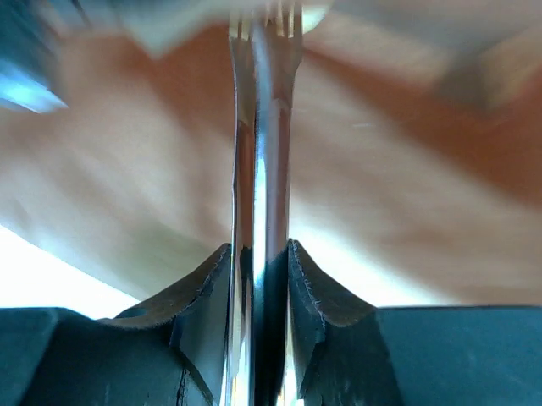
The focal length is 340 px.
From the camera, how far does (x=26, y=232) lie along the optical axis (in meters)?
0.270

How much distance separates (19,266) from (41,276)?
0.064 ft

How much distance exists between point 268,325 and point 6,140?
0.293 meters

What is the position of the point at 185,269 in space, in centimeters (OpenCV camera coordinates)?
(-7.0, 5.1, 26.9)

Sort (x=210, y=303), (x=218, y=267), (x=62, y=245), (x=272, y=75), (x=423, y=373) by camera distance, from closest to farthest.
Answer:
1. (x=423, y=373)
2. (x=210, y=303)
3. (x=218, y=267)
4. (x=272, y=75)
5. (x=62, y=245)

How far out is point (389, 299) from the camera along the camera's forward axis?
0.252 metres

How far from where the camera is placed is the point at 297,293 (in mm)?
88

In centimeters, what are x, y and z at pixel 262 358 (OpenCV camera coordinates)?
(-0.4, 5.5, 11.9)

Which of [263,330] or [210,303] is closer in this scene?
[210,303]

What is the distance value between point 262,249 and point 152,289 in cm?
16.9

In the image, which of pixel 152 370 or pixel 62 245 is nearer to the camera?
pixel 152 370

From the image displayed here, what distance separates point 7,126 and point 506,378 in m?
0.360

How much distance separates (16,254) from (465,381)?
32.4 cm

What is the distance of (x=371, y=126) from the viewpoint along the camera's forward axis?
0.277 meters

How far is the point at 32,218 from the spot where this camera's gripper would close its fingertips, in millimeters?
229

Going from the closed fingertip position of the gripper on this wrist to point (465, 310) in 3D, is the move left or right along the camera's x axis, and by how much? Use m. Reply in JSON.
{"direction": "right", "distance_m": 0.025}

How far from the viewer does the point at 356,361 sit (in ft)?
0.101

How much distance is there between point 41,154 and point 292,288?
0.941 ft

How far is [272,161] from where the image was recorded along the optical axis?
0.142 metres

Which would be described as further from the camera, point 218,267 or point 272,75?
point 272,75

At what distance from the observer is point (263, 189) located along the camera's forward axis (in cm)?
13.8

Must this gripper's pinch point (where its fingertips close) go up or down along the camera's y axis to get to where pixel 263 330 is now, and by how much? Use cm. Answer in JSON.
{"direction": "down", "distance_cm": 2.6}

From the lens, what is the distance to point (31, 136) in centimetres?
28.2

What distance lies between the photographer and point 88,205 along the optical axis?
27.9cm

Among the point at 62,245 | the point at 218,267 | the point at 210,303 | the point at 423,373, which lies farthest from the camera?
the point at 62,245

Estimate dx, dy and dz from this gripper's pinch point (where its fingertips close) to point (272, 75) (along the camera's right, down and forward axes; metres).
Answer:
(0.005, -0.079, 0.005)

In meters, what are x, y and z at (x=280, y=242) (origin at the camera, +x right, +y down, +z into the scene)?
(0.003, 0.015, 0.133)
